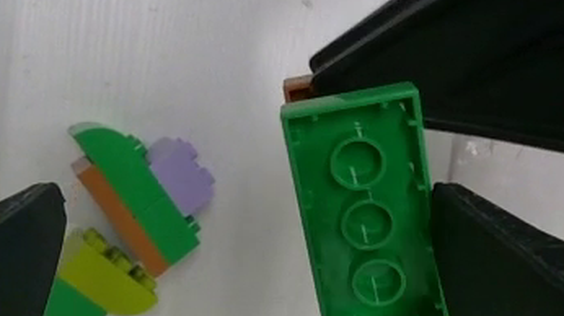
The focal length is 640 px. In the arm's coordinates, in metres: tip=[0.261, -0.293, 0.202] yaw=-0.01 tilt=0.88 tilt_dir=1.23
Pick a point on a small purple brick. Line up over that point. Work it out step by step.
Small purple brick: pixel (188, 183)
Going straight down, the gripper lands at: (131, 142)
Offset right in the picture ≈ 0.027 m
Offset up in the picture ≈ -0.022 m
Picture right, in the arm's axes = (cos(yaw), sin(yaw)) = (cos(-0.01), sin(-0.01)) = (1.000, -0.010)
Picture up, in the arm's axes = (-sin(yaw), cos(yaw)) = (0.010, 1.000)
Move = offset right * picture right + offset up * picture up = 0.027 * (1.000, -0.010) + (-0.022) * (0.010, 1.000) = (0.027, -0.022) m
Target = tip + move = (0.261, -0.293) + (0.027, -0.022) = (0.288, -0.315) m
Distance to move = sqrt(0.027^2 + (-0.022)^2) = 0.035 m
Lined up before the move (within 0.02 m)? 0.035 >= 0.02, so no
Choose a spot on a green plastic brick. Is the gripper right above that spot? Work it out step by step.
Green plastic brick: pixel (354, 144)
Going straight down, the gripper lands at: (131, 142)
Offset right in the picture ≈ 0.024 m
Offset up in the picture ≈ 0.012 m
Picture right, in the arm's axes = (cos(yaw), sin(yaw)) = (cos(-0.01), sin(-0.01)) = (1.000, -0.010)
Picture up, in the arm's axes = (-sin(yaw), cos(yaw)) = (0.010, 1.000)
Move = offset right * picture right + offset up * picture up = 0.024 * (1.000, -0.010) + 0.012 * (0.010, 1.000) = (0.024, 0.012) m
Target = tip + move = (0.261, -0.293) + (0.024, 0.012) = (0.285, -0.281) m
Distance to move = sqrt(0.024^2 + 0.012^2) = 0.027 m
Lined up (within 0.02 m)? 0.027 >= 0.02, so no
